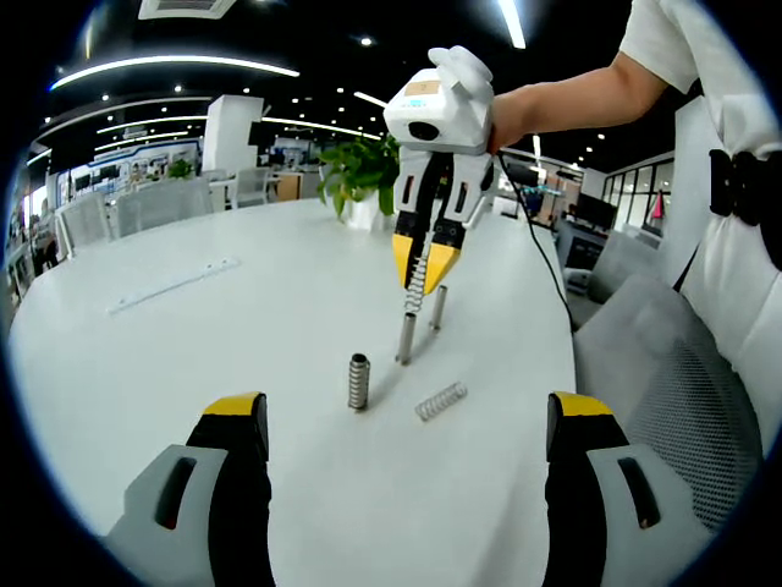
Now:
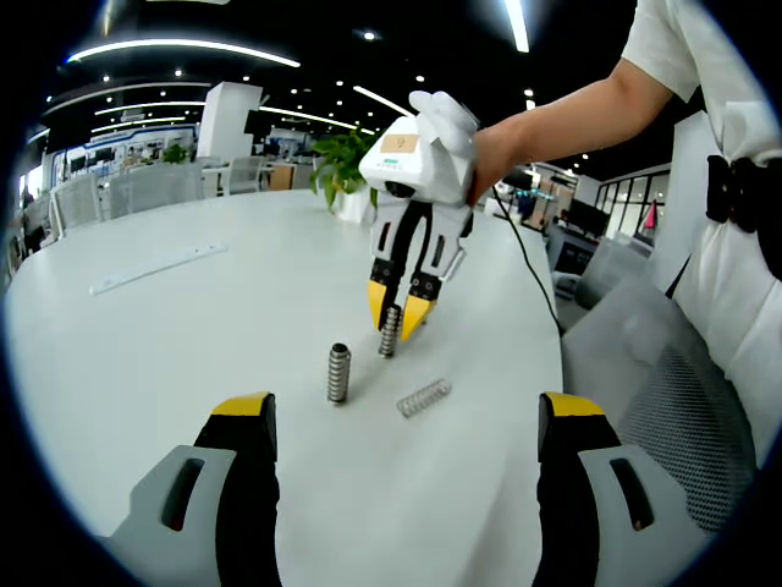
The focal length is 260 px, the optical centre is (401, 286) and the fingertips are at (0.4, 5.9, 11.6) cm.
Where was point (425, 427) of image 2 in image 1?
[441, 430]
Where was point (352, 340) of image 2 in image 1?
[371, 351]
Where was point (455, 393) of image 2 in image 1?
[471, 395]
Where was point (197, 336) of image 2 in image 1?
[215, 352]
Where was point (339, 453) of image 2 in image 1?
[360, 458]
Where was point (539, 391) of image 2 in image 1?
[550, 391]
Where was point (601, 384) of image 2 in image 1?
[614, 380]
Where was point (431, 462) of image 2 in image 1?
[449, 464]
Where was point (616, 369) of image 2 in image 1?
[627, 365]
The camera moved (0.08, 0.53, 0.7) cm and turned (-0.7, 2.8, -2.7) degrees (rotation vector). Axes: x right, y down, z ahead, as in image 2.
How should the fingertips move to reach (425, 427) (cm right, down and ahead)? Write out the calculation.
Match in image 1: (441, 430)
Lens distortion: too large to triangulate
Estimated depth ≈ 18.7 cm
Right of the camera ≈ 1.9 cm
Down from the camera ≈ 11.4 cm
From the fingertips = (right, down, depth) − fingertips = (1.9, 11.4, 18.7) − (0.4, 5.9, 11.6) = (1.5, 5.5, 7.1) cm
Would the fingertips close on that exact spot? no
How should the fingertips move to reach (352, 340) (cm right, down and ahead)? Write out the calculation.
Match in image 1: (371, 351)
Lens distortion: small
Without the rotation = (371, 351) rotated by (0.7, -2.8, 2.7) degrees = (355, 346)
Disparity in y = 346 − 340 = 6 px, too small to triangulate
Estimated depth ≈ 27.0 cm
Right of the camera ≈ -5.3 cm
Down from the camera ≈ 5.8 cm
From the fingertips = (right, down, depth) − fingertips = (-5.3, 5.8, 27.0) − (0.4, 5.9, 11.6) = (-5.7, -0.1, 15.4) cm
Would the fingertips close on that exact spot? no
